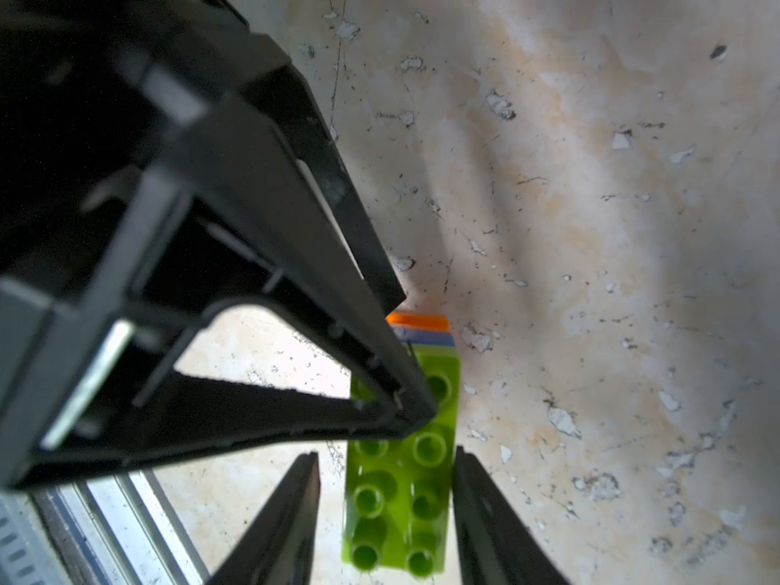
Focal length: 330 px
[request] Please estimate the fingertips' distance from the green brick seen at (399, 497). Answer in meters. Just the number.
[reply] 0.009
